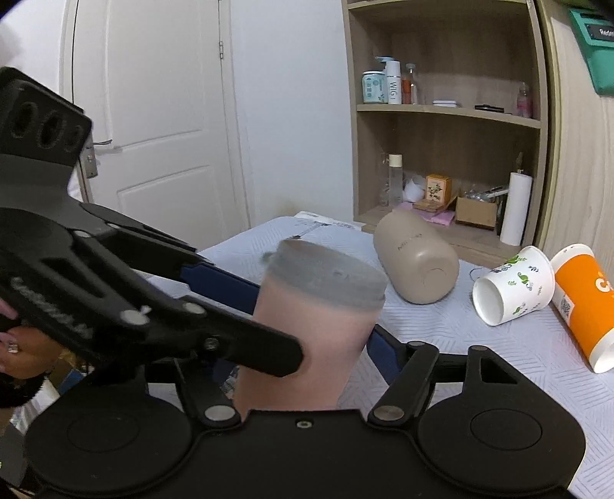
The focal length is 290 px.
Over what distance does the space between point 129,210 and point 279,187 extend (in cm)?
74.8

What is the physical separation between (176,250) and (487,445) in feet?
0.54

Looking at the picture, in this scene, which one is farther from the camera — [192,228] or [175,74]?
[192,228]

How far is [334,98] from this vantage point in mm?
1022

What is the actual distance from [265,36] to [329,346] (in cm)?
149.0

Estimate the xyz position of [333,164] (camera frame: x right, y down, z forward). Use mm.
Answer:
(126, -439, 1167)

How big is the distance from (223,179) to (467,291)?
1351 mm

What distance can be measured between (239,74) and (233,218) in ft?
2.63

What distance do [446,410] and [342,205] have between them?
1.23 meters

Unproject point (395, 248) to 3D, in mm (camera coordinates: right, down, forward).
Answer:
(94, -19, 286)

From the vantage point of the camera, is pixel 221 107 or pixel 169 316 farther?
pixel 221 107

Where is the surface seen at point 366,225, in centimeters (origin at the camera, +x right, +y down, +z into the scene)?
(17.1, -11.3, 76.5)

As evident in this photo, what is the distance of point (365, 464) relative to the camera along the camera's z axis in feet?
0.13

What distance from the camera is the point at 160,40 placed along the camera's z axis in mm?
860

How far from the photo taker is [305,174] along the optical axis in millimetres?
1286

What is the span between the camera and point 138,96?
90.6cm

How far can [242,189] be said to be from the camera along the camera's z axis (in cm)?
151.5

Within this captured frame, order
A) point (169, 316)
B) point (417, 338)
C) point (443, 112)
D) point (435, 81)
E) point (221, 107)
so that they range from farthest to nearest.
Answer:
point (221, 107) > point (435, 81) > point (443, 112) > point (417, 338) > point (169, 316)

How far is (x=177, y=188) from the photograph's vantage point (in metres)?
1.22

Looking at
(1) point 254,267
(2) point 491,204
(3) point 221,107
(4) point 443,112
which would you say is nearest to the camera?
(1) point 254,267

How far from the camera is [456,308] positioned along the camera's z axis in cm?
27.7

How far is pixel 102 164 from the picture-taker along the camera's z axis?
0.89 m

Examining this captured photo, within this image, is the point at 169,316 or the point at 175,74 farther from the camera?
the point at 175,74
